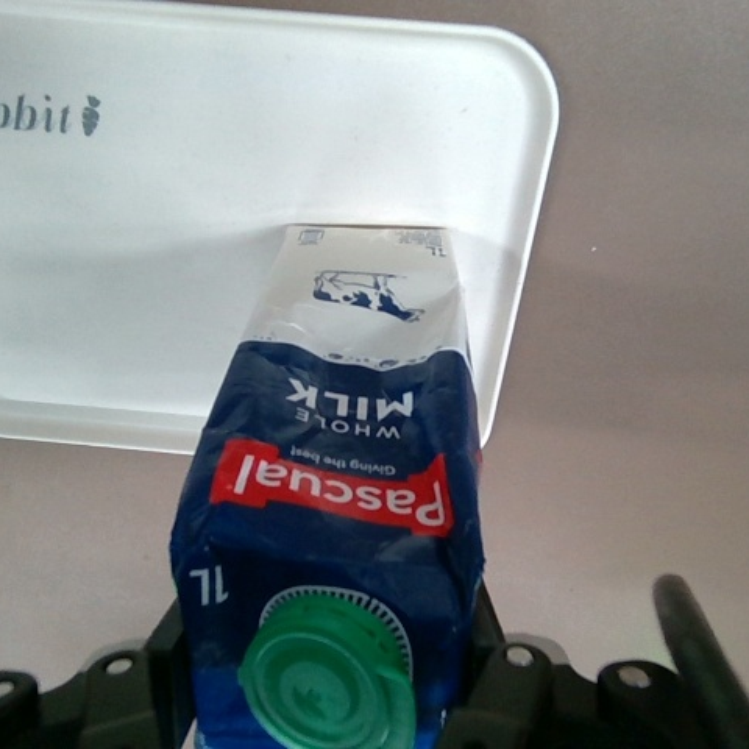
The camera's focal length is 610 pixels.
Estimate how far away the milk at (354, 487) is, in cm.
11.7
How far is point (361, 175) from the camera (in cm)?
26.2
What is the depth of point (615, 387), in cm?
32.2
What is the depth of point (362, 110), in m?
0.247
